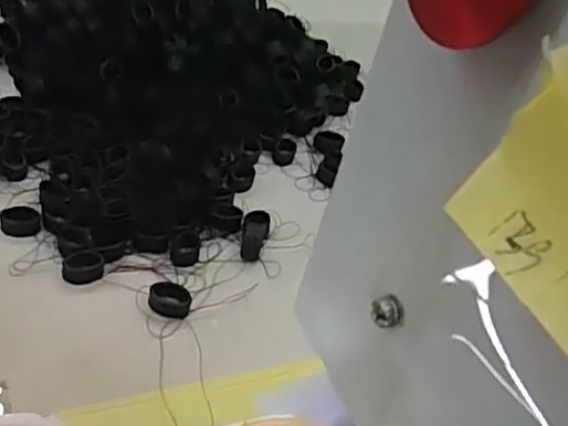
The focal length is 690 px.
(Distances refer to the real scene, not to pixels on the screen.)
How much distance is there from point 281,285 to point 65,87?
19.4 cm

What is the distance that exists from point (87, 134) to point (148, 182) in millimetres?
59

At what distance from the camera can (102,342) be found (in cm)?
31.3

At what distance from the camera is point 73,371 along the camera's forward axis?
29.7 cm

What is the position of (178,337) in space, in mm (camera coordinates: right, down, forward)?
(-51, 59, 327)

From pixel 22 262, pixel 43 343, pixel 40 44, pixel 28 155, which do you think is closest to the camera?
pixel 43 343

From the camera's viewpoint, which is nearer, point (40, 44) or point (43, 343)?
point (43, 343)

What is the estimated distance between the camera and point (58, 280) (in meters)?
0.335

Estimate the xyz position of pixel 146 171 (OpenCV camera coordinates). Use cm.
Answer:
(-8.1, -2.4, 40.0)

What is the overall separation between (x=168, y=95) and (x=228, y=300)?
17.0 centimetres

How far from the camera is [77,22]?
462 mm

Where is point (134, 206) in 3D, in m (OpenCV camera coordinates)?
(-0.083, -0.003, 0.377)

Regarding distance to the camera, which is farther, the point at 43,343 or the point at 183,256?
the point at 183,256

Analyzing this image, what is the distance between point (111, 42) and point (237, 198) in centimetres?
14.9

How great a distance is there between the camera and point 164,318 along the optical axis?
1.092ft

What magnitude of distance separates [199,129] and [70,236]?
0.123m

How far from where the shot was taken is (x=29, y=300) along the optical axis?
32.4cm

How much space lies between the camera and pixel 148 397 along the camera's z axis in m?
0.297

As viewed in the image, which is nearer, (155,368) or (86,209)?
(155,368)

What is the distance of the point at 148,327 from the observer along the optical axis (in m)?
0.326

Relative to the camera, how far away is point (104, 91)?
17.48 inches

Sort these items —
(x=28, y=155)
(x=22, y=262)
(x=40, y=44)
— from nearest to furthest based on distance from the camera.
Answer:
(x=22, y=262), (x=28, y=155), (x=40, y=44)

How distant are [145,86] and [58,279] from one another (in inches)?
6.58
